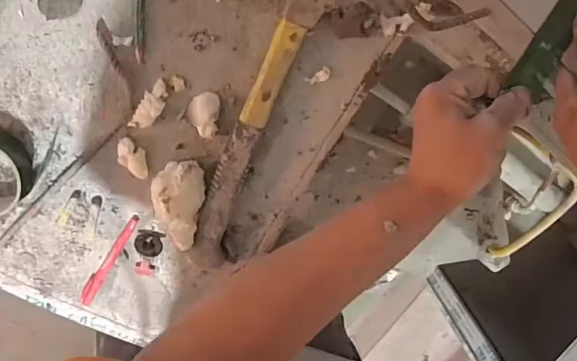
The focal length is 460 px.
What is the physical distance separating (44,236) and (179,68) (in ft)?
0.825

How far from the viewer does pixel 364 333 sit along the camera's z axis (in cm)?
151.6

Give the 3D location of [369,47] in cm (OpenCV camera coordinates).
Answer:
(8.0, -13.3, 44.2)

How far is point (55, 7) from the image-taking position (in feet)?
1.216

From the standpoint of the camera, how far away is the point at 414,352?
1.488m

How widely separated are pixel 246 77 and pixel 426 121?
182mm

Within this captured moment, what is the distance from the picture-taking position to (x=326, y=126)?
477 mm

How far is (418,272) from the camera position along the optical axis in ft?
4.726

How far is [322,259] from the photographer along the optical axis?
1.066ft

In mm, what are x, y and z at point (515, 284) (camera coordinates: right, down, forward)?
(899, 403, 1630)

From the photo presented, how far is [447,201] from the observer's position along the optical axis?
13.69 inches

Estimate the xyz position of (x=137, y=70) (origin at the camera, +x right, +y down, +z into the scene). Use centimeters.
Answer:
(-14.4, -10.7, 41.7)

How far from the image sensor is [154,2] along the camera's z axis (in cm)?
39.5

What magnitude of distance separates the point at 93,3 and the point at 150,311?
1.207 feet

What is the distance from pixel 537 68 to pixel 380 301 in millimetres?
1243

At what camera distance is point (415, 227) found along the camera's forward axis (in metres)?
0.345
